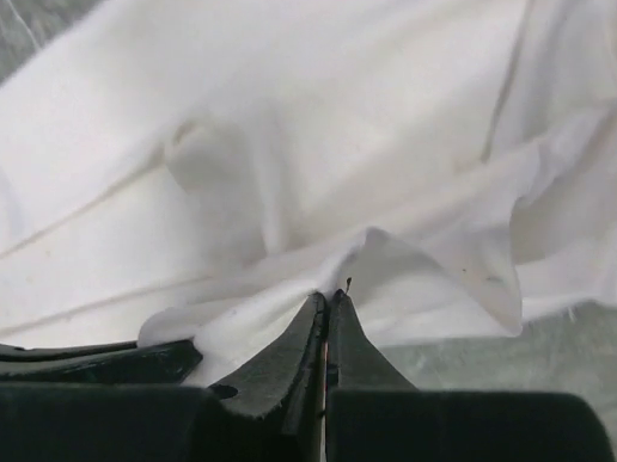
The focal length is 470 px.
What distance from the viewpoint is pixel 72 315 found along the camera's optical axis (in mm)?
426

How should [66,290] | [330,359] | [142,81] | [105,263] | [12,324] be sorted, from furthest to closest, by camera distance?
[12,324] → [66,290] → [105,263] → [142,81] → [330,359]

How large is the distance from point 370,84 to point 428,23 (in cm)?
3.8

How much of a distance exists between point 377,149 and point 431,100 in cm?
3.6

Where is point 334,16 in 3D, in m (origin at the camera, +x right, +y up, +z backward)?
(0.013, 0.105, -0.231)

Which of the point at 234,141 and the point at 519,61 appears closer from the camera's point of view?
the point at 519,61

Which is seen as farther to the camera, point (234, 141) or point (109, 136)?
point (109, 136)

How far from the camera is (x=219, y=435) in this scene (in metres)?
0.038

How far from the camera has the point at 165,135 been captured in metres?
0.309

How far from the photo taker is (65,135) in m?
0.362

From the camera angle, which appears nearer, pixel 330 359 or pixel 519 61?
pixel 330 359

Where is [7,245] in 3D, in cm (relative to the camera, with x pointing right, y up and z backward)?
(-27.2, -1.3, -44.6)

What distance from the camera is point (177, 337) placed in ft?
0.843

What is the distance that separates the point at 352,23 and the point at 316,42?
2.1 cm

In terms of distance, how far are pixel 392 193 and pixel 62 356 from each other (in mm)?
182

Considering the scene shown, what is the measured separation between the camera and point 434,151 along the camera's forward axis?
222 millimetres

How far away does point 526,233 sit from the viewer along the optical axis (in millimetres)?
205

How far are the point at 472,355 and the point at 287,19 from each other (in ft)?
0.662

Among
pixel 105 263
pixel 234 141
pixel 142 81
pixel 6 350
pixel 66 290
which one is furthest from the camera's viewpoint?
pixel 66 290

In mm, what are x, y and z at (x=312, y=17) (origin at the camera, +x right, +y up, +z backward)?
(2, 106, -237)

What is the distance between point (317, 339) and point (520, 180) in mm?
137

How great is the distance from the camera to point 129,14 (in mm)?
298

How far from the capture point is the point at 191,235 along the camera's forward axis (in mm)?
323
